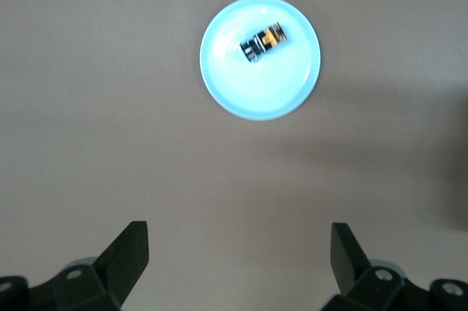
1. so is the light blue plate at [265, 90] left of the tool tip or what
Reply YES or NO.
NO
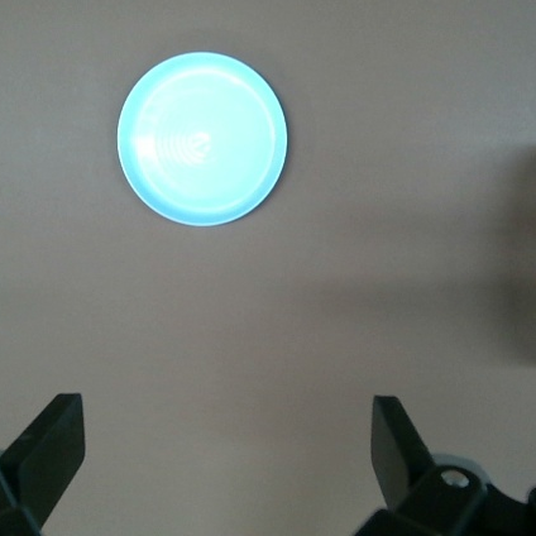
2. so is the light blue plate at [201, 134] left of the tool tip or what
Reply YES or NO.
YES
